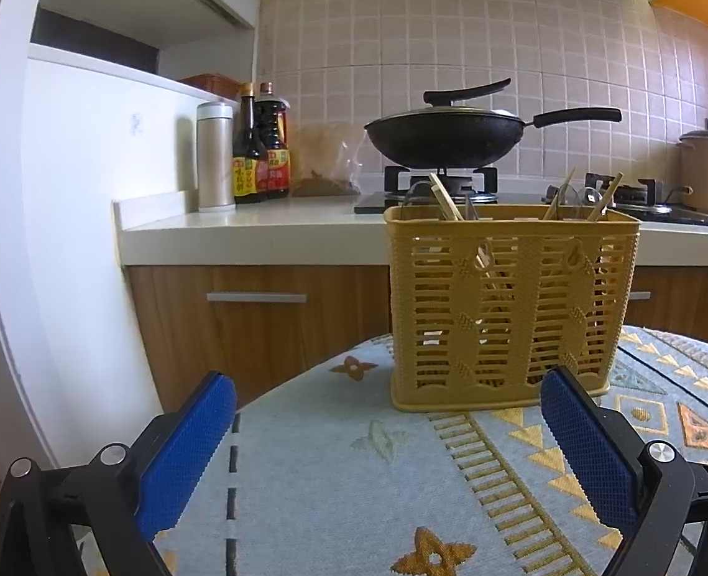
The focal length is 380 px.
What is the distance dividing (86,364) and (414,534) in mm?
458

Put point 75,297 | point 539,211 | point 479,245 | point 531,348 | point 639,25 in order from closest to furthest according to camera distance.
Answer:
point 479,245 < point 531,348 < point 539,211 < point 75,297 < point 639,25

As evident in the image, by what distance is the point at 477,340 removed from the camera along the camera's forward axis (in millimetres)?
254

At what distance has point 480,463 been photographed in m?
0.218

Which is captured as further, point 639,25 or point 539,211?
point 639,25

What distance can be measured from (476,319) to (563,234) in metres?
0.082

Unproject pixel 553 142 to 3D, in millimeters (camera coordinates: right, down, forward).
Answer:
(543, -399, 892)

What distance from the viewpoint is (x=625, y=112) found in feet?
2.702

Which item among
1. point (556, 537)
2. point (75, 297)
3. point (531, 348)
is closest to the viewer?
point (556, 537)

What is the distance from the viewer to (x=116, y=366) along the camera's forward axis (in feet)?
1.570

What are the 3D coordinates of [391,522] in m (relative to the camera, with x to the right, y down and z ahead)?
(0.018, 0.130, 0.183)

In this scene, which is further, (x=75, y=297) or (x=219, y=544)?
(x=75, y=297)

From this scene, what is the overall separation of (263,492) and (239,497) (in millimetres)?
16

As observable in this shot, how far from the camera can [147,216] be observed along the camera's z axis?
21.22 inches

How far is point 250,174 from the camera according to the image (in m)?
0.759

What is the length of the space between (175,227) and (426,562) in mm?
470

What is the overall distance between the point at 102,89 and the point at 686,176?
1365 mm

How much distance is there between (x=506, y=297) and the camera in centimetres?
24.0

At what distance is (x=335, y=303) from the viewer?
18.76 inches

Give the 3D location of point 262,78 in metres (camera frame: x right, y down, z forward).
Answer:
(-0.269, -0.580, 0.937)

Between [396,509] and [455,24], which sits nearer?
[396,509]

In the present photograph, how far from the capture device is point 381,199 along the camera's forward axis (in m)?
0.685

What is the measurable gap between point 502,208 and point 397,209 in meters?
0.086
